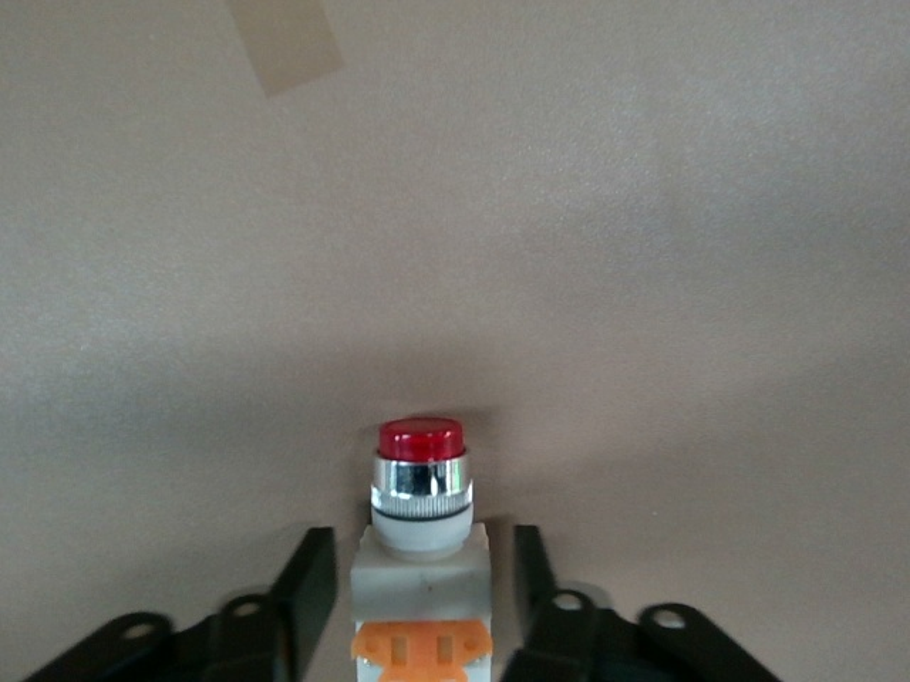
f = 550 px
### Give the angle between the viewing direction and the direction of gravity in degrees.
Roughly 7°.

